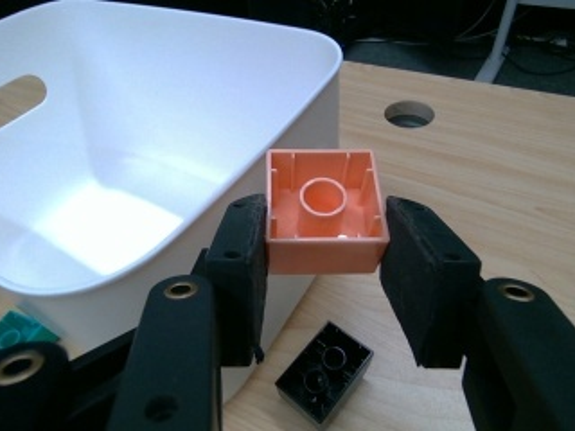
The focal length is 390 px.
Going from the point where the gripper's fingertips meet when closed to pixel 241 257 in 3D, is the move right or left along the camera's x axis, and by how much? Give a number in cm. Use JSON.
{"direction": "left", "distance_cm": 1.9}

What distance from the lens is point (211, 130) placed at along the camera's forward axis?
311 mm

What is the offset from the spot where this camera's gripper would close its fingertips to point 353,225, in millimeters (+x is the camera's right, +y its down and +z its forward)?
(9, -4, 4)

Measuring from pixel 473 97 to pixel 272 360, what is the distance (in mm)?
337

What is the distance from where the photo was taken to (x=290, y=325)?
255mm

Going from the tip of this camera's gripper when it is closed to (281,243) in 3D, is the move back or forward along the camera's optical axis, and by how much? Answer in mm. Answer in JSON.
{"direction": "back", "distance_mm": 19}

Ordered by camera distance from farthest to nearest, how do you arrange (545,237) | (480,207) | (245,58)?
(480,207)
(545,237)
(245,58)

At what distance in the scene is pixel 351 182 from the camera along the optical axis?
4.79 inches

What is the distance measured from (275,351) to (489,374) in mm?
192

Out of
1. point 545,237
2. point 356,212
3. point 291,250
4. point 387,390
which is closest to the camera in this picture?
point 291,250

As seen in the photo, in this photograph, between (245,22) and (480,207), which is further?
(480,207)

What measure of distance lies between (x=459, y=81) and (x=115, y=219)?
38.1 centimetres

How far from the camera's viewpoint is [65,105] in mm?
330

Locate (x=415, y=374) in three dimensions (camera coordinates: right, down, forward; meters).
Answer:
(0.075, 0.092, 0.225)

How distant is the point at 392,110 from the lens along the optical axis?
418 mm

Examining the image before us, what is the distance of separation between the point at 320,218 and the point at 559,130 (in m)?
0.358

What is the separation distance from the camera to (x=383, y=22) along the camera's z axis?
73.19 inches

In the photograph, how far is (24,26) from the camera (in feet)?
0.943

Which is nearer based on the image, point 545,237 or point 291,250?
point 291,250

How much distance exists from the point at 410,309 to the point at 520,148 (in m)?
0.327

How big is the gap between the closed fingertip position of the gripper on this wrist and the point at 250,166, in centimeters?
3.8

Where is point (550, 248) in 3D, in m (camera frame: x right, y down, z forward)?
(0.186, 0.023, 0.271)

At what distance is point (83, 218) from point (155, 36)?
6.56 inches

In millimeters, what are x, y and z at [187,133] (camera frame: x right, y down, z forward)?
(-84, -69, 330)

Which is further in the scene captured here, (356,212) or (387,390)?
(387,390)

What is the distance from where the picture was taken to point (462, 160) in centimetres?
34.1

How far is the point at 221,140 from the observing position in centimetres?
31.2
